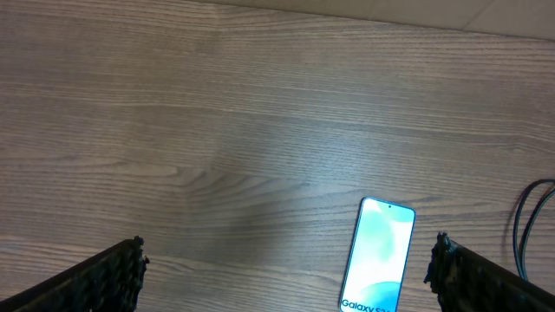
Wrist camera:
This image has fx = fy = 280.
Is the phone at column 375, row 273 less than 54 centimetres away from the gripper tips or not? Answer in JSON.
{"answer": true}
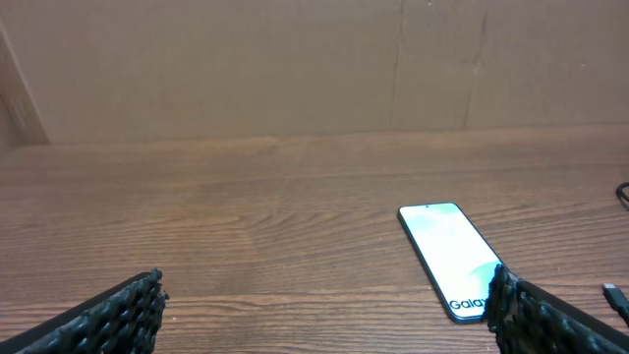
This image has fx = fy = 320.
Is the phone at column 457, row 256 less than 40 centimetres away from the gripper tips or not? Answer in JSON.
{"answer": true}
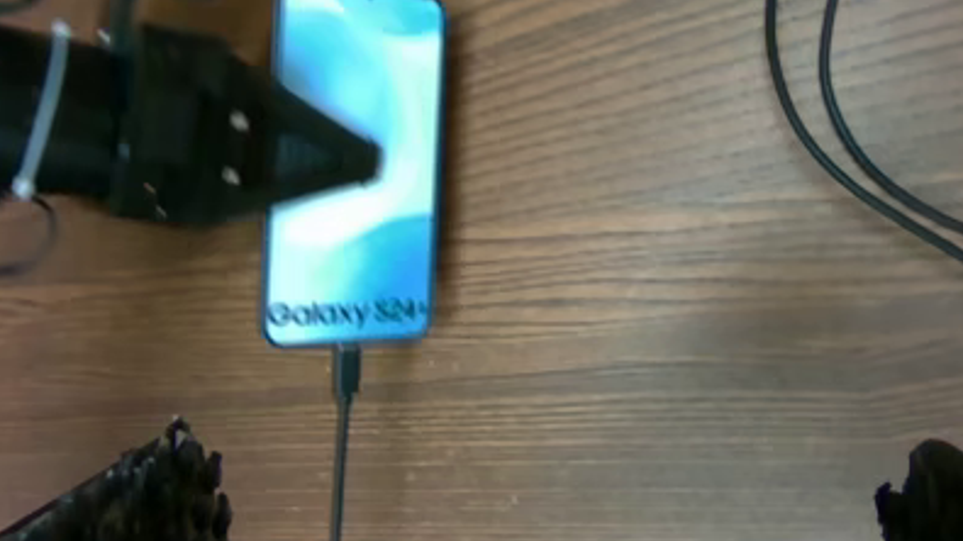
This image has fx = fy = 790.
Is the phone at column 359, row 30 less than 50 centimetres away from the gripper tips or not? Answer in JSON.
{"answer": true}
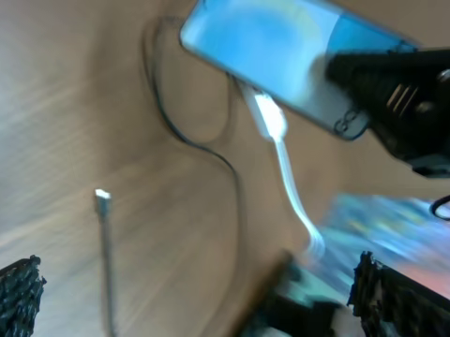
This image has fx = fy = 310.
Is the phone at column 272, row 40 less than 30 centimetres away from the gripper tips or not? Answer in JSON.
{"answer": true}
